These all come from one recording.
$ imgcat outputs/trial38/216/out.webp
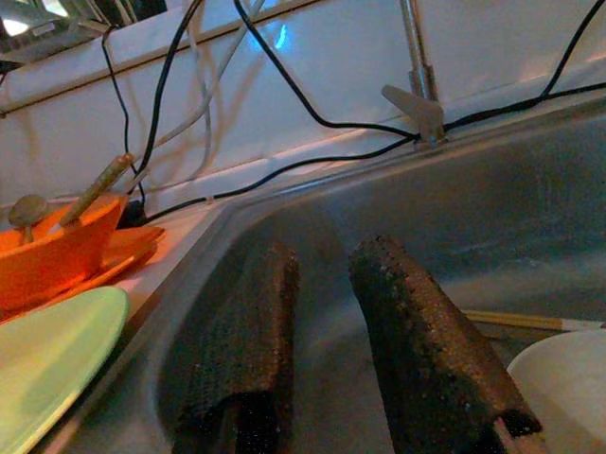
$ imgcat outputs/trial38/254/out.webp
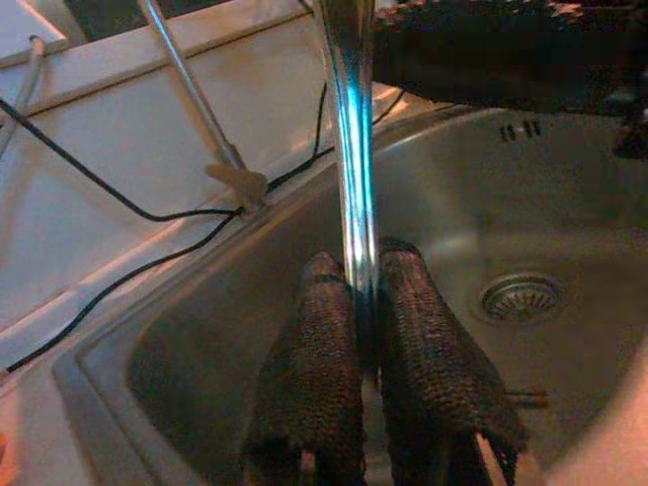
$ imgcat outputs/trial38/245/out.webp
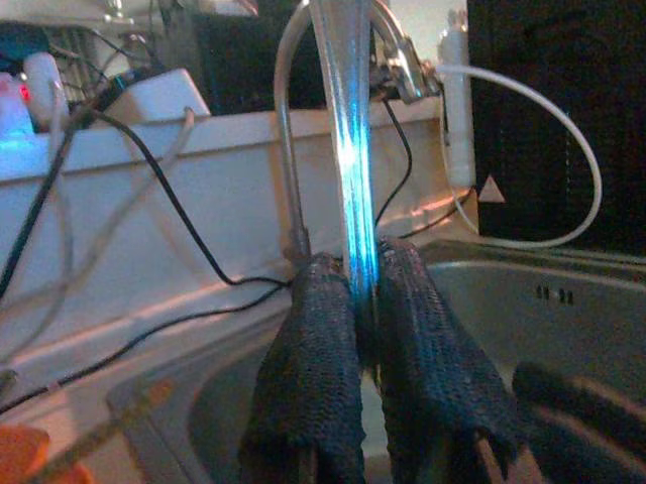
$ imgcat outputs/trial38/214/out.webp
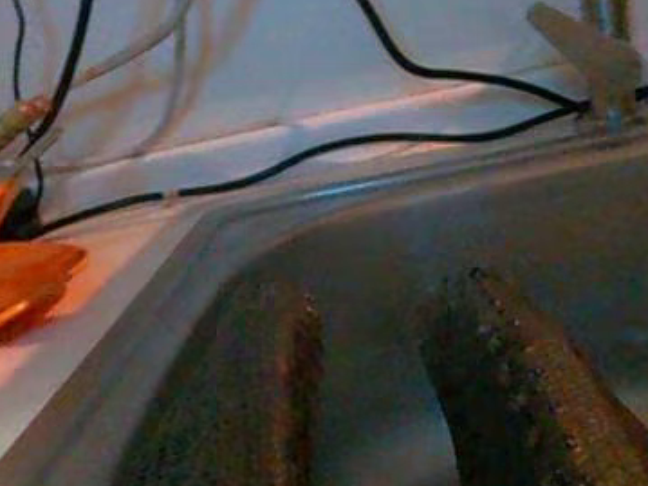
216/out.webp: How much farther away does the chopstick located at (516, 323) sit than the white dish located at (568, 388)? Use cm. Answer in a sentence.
Measured from the camera, the chopstick located at (516, 323) sits behind the white dish located at (568, 388) by 9.2 centimeters.

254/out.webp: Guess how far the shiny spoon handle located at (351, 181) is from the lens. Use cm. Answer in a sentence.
The distance from the camera to the shiny spoon handle located at (351, 181) is 8.8 centimeters.

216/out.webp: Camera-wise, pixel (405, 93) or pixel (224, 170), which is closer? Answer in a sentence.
Between pixel (224, 170) and pixel (405, 93), the nearer to the camera turns out to be pixel (405, 93).

